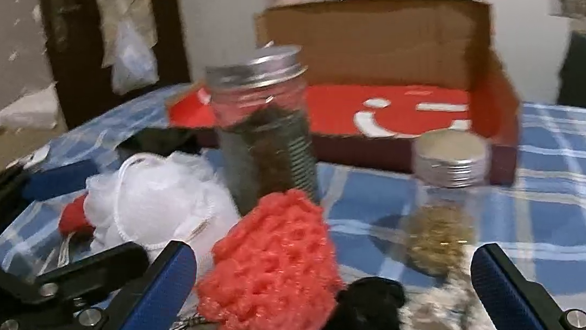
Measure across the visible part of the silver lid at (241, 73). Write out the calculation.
True span ≈ 5.0 cm
Endpoints: (207, 84), (297, 57)
Apparent span = √((297 − 207)² + (84 − 57)²) = 94 px
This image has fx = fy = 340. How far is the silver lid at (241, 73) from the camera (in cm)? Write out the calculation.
Distance from the camera = focal length × true span ÷ apparent span = 340 × 5.0 ÷ 94 = 18.1 cm
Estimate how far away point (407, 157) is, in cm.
26.6
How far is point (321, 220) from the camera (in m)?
0.154
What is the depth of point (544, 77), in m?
1.123
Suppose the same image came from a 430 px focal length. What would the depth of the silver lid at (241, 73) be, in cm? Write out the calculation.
Distance from the camera = focal length × true span ÷ apparent span = 430 × 5.0 ÷ 94 = 22.9 cm
